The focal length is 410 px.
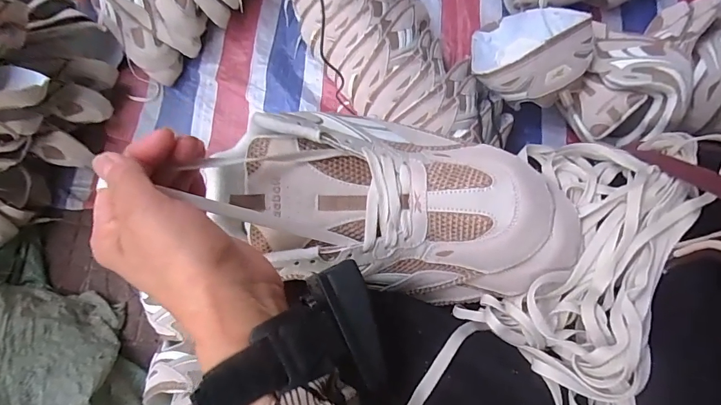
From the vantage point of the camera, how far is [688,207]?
11.03 inches

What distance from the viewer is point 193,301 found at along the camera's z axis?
18.4cm

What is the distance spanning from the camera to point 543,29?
74.3 centimetres

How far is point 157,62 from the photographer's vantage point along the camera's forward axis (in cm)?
81.2

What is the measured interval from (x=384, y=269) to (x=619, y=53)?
605mm

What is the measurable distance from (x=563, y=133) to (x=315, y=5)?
52.2 centimetres

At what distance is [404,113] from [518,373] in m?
0.462

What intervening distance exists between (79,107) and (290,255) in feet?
2.378

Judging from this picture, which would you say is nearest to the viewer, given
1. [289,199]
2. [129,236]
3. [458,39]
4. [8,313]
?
[129,236]

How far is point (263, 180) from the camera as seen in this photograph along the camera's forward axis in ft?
0.930

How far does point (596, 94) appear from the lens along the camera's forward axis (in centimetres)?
64.2

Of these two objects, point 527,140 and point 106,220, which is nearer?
point 106,220

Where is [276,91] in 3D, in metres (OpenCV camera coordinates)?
(-0.168, -0.224, 0.827)

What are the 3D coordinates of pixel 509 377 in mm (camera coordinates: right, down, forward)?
(98, 115, 270)

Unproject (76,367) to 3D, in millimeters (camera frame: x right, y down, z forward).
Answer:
(-429, 249, 620)

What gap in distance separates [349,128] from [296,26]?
637 millimetres

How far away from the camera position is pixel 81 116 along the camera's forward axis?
78.7 cm

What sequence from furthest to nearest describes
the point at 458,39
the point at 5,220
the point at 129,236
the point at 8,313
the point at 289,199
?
the point at 458,39 > the point at 5,220 > the point at 8,313 > the point at 289,199 > the point at 129,236

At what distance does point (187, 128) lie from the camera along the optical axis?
0.870 m

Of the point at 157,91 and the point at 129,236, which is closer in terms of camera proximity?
the point at 129,236

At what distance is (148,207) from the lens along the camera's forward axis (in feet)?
0.621

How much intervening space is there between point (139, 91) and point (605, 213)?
88.4 centimetres

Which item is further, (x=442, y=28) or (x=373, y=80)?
(x=442, y=28)
